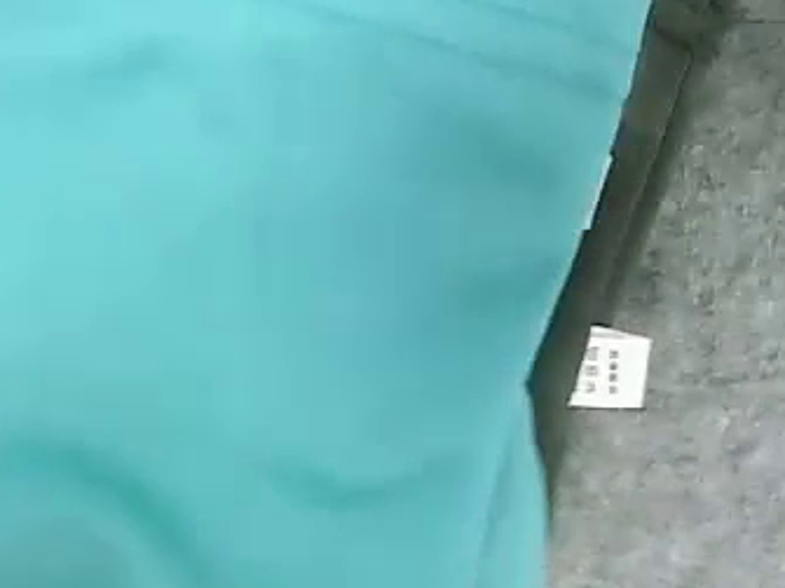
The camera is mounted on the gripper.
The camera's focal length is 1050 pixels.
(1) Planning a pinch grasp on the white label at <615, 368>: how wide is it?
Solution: 1.2 cm
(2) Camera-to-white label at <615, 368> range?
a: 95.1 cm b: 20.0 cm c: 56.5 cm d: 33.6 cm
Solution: b
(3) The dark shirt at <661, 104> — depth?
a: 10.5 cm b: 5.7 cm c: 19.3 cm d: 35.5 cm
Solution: c
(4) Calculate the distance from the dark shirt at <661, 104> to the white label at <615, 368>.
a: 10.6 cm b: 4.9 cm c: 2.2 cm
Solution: b
